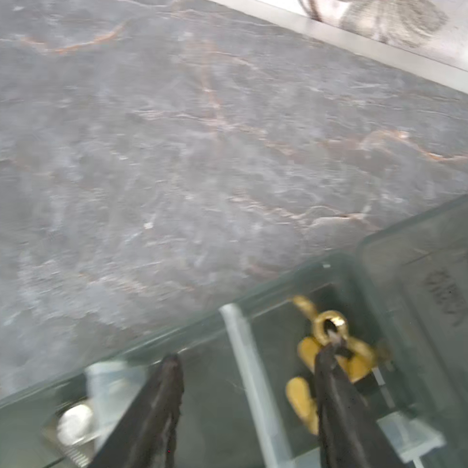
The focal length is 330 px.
- the silver screw at [74, 425] from gripper fingertips: 103 mm
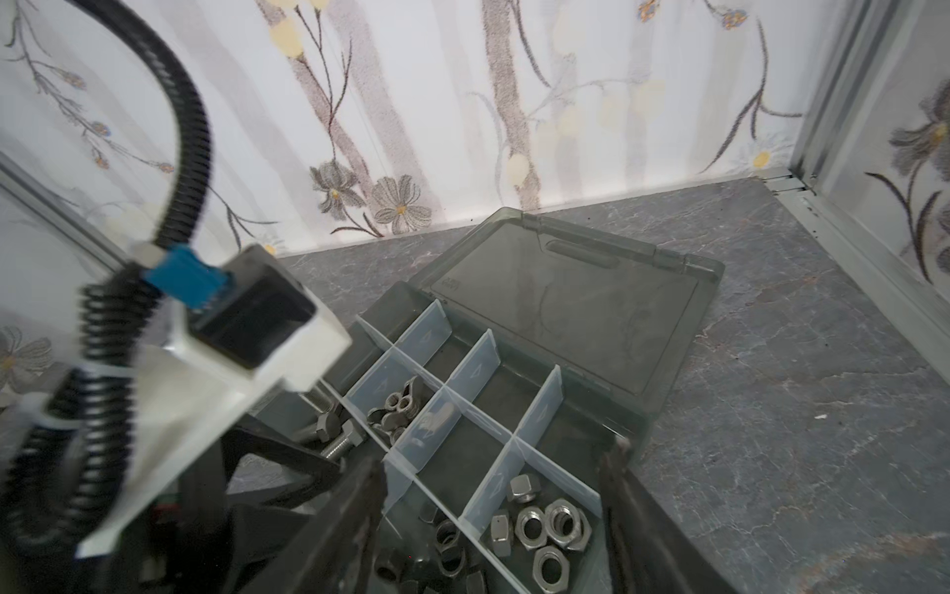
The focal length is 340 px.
- the silver nuts at [552, 524] from gripper fingertips: 180 mm
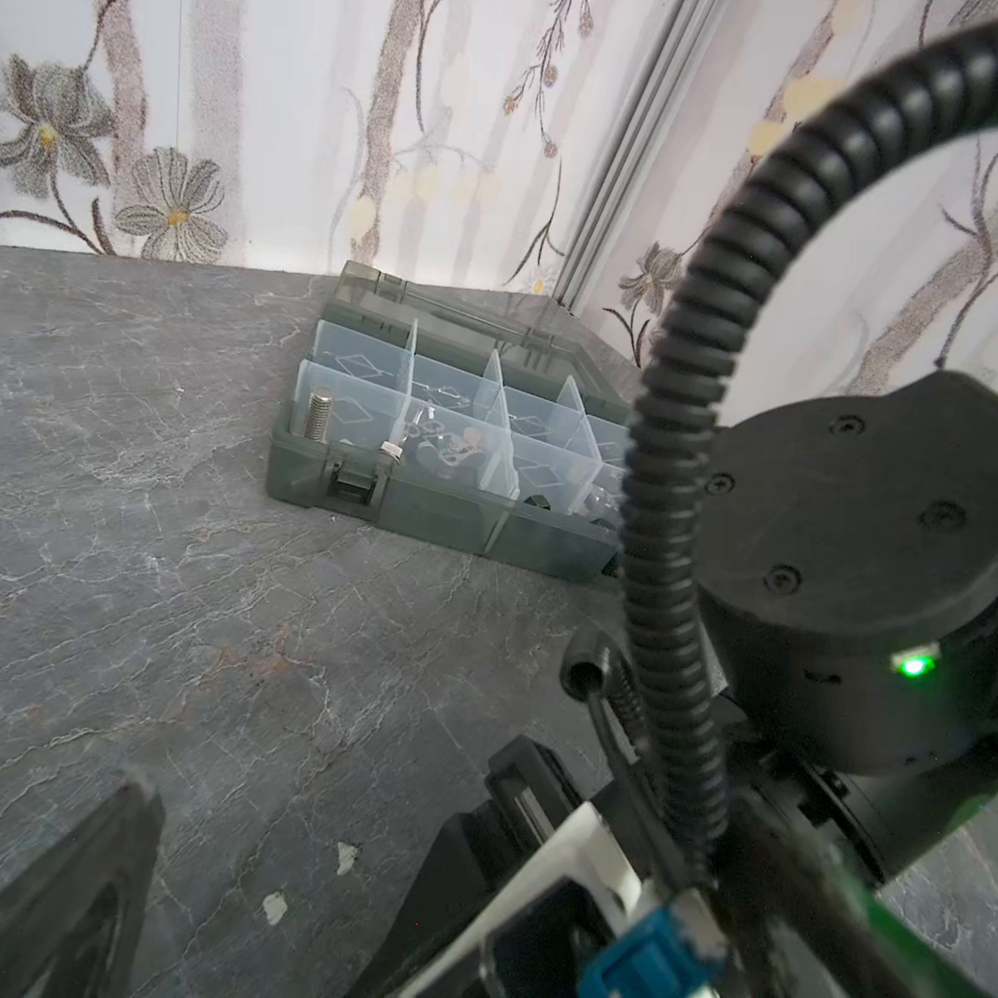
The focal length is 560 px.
- the box at [440, 509] from gripper fingertips: 244 mm
